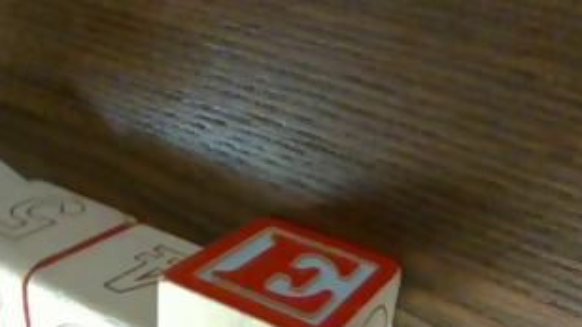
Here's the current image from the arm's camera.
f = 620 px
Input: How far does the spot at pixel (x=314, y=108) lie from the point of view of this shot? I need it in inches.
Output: 4.3 in
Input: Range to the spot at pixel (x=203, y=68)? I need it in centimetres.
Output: 12.1 cm
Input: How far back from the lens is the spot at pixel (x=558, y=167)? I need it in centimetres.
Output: 9.0 cm
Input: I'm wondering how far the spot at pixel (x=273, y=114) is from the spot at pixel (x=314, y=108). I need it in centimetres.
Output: 0.9 cm
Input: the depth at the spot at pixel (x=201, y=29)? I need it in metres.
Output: 0.119 m
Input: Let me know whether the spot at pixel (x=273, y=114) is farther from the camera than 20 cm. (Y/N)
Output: N
